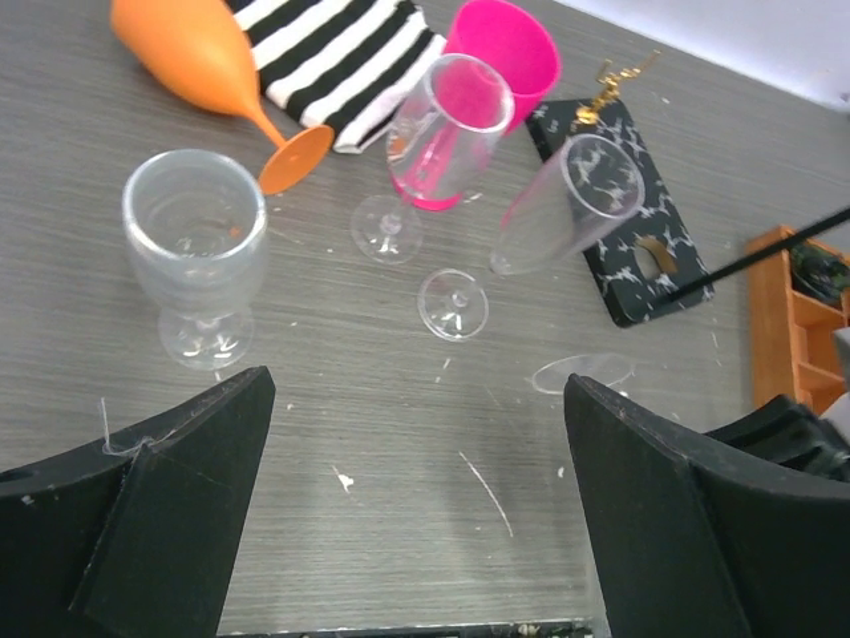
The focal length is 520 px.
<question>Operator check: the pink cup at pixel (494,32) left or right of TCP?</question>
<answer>Should be right.</answer>
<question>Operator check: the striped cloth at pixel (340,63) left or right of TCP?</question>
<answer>Should be left.</answer>
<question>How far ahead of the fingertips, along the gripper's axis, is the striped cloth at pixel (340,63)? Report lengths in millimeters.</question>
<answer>Estimated 428 mm.</answer>
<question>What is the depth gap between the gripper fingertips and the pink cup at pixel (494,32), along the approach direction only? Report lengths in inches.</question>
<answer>Estimated 12.7 in.</answer>
